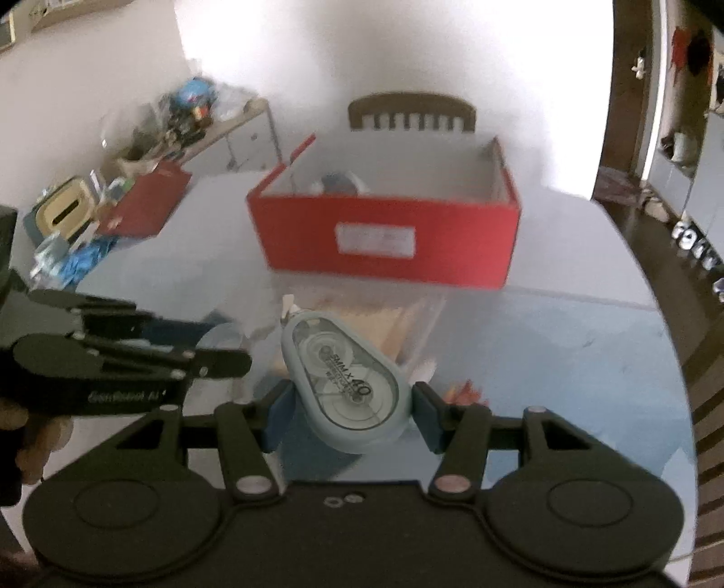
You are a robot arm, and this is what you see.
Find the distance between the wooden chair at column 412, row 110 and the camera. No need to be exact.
Roughly 1.00 m
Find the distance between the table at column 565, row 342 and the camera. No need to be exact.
Roughly 0.28 m
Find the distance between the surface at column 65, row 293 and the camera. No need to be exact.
Roughly 0.17 m
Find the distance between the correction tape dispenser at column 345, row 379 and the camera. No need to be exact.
Roughly 0.14 m
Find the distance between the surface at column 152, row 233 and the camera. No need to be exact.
Roughly 0.54 m
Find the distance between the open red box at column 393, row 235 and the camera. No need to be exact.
Roughly 0.32 m
